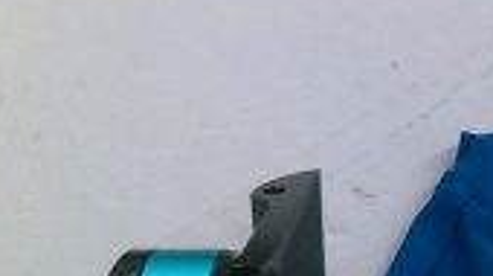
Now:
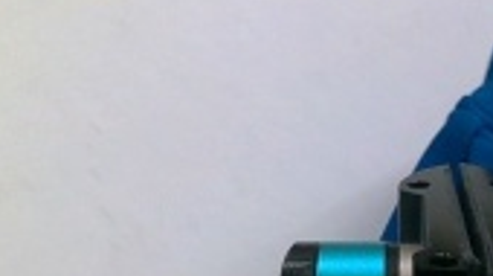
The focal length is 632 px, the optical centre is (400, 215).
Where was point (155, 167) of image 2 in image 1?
[48, 35]
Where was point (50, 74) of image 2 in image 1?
out of view
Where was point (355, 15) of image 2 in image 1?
out of view
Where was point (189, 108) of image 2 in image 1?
out of view
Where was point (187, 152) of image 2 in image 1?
[82, 27]
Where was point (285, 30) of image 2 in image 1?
out of view
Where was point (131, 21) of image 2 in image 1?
out of view
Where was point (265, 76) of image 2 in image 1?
out of view
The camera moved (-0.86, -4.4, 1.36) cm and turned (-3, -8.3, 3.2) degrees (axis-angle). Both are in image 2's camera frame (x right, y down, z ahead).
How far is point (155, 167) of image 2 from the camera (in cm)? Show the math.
In image 1: (48, 35)
Lens distortion: small
Corrected for the turn = (48, 35) rotated by (3, 8.3, -3.2) degrees = (146, 29)
Disparity in y = 29 - 167 = -138 px
Pixels from centre = 29 - 215 = -186 px
Depth = (focal length * move down - pixels from centre * move ahead) / disparity = (632 * (-4.4) - (-186) * 1.36) / (-138) = (-2780.8 - (-252.96)) / (-138) = -2527.84 / (-138) = 18.3 cm
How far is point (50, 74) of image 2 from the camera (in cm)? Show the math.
In image 1: out of view, so can't triangulate
Estimated depth ≈ 20.0 cm
